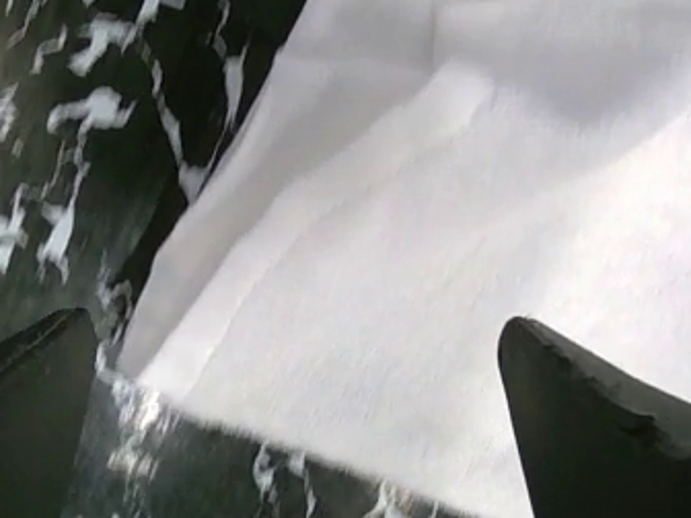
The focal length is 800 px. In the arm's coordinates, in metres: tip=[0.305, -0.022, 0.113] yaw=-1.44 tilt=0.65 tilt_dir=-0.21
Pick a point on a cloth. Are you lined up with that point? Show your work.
Cloth: at (585, 149)
Where the gripper would land if lowered vertically: (225, 228)
Error right in the picture ~ 0.117 m
Error up in the picture ~ 0.020 m
Picture right, in the arm's axes = (cos(yaw), sin(yaw)) = (cos(-1.44), sin(-1.44)) = (0.130, -0.991)
Picture up, in the arm's axes = (-sin(yaw), cos(yaw)) = (0.991, 0.130)
Move = error right * picture right + error up * picture up = 0.117 * (0.130, -0.991) + 0.020 * (0.991, 0.130) = (0.035, -0.113) m
Goal = tip + move = (0.305, -0.022) + (0.035, -0.113) = (0.340, -0.135) m
Length of the move = sqrt(0.035**2 + (-0.113)**2) = 0.118 m
Lined up (within 0.02 m)? 0.118 >= 0.02, so no
